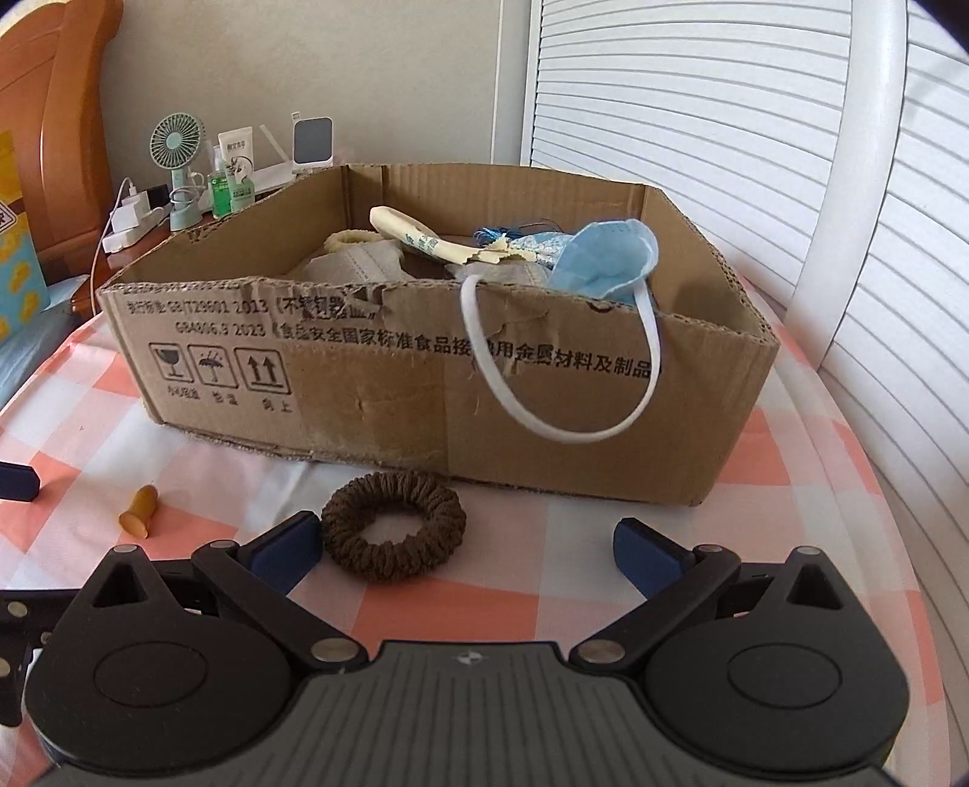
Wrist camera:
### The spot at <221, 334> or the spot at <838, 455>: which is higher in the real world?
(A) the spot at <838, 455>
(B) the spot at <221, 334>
(B)

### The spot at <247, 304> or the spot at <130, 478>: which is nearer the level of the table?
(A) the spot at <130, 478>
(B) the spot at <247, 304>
(A)

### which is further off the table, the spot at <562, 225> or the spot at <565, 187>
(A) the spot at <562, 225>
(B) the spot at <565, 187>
(B)

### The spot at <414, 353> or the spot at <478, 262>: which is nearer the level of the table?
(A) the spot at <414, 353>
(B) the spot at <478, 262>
(B)

